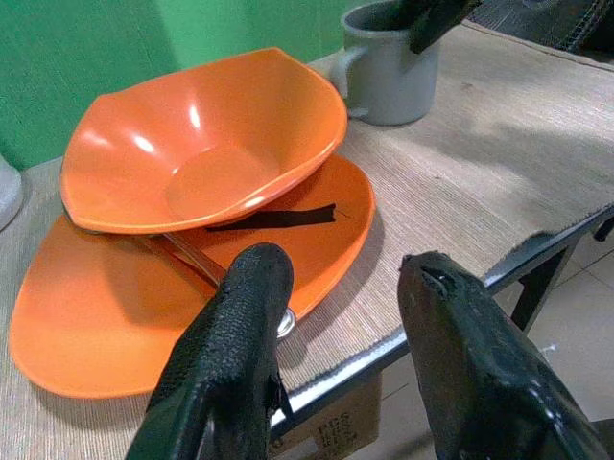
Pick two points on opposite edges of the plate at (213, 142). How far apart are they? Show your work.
True size ≈ 17.6 cm
Opposite edges: (60, 185), (344, 107)
Size in pixels = √((344 - 60)² + (185 - 107)²) = 295 px
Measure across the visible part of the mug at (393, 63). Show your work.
True size ≈ 8.0 cm
Opposite edges: (340, 57), (437, 68)
Size in pixels = √((437 - 340)² + (68 - 57)²) = 98 px
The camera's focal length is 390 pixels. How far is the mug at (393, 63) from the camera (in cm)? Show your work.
Distance = focal length · true size / size in pixels = 390 · 8.0 / 98 = 31.8 cm
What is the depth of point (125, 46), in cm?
35.1
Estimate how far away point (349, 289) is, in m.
0.219
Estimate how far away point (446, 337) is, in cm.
7.0
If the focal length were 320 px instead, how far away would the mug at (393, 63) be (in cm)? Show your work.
Distance = focal length · true size / size in pixels = 320 · 8.0 / 98 = 26.1 cm
